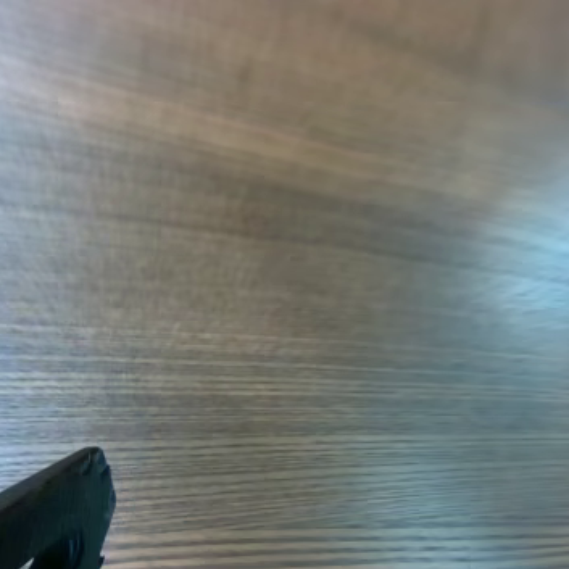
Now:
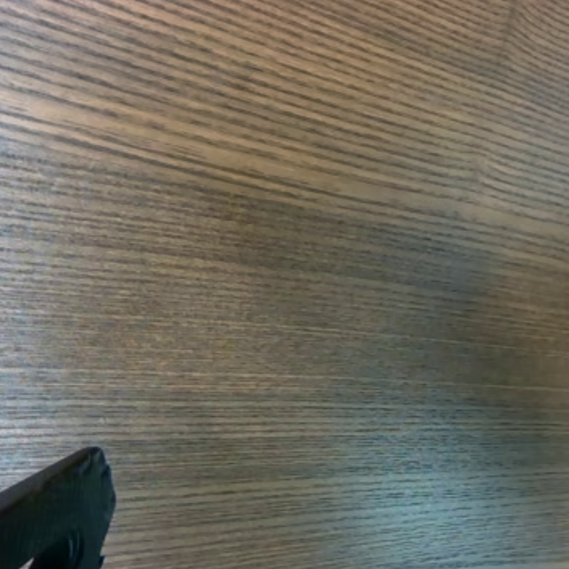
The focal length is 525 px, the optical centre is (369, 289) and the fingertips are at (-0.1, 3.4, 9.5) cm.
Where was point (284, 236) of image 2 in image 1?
[283, 212]
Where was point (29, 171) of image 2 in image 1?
[61, 152]
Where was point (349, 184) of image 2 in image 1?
[341, 165]
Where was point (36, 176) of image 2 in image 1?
[67, 157]
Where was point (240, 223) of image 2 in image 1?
[244, 200]
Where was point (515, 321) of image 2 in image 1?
[501, 291]
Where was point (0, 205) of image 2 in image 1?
[37, 181]
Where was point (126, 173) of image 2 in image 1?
[143, 154]
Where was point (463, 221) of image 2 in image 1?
[448, 199]
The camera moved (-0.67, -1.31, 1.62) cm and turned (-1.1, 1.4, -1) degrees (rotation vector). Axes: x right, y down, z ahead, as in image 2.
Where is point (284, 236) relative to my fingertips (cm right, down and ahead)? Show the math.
Match in image 1: (283, 212)
Lens distortion: small
With the camera's turn undone = (283, 212) rotated by (1.1, -1.4, 1) degrees = (271, 200)
Disparity in y = 200 - 236 = -36 px
Pixels from centre = 200 - 289 = -89 px
Depth = (focal length * move down - pixels from centre * move ahead) / disparity = (525 * (-1.31) - (-89) * 1.62) / (-36) = (-687.75 - (-144.18)) / (-36) = -543.57 / (-36) = 15.1 cm
Right of the camera = (x - centre x) * depth / focal length = (284 - 369) * 15.1 / 525 = -2.4 cm
Down from the camera = (y - centre y) * depth / focal length = (236 - 289) * 15.1 / 525 = -1.5 cm
From the fingertips = (right, down, depth) - fingertips = (-2.4, -1.5, 15.1) - (-0.1, 3.4, 9.5) = (-2.3, -4.9, 5.6) cm
Would closing now pinch that exact spot? no
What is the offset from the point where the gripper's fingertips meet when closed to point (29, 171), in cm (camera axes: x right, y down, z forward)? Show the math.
Match in image 1: (61, 152)
Lens distortion: small
With the camera's turn undone = (61, 152) rotated by (1.1, -1.4, 1) degrees = (44, 133)
Disparity in y = 133 - 171 = -38 px
Pixels from centre = 133 - 289 = -156 px
Depth = (focal length * move down - pixels from centre * move ahead) / disparity = (525 * (-1.31) - (-156) * 1.62) / (-38) = (-687.75 - (-252.72)) / (-38) = -435.03 / (-38) = 11.4 cm
Right of the camera = (x - centre x) * depth / focal length = (29 - 369) * 11.4 / 525 = -7.4 cm
Down from the camera = (y - centre y) * depth / focal length = (171 - 289) * 11.4 / 525 = -2.6 cm
From the fingertips = (right, down, depth) - fingertips = (-7.4, -2.6, 11.4) - (-0.1, 3.4, 9.5) = (-7.3, -6.0, 1.9) cm
Would closing now pinch that exact spot? no
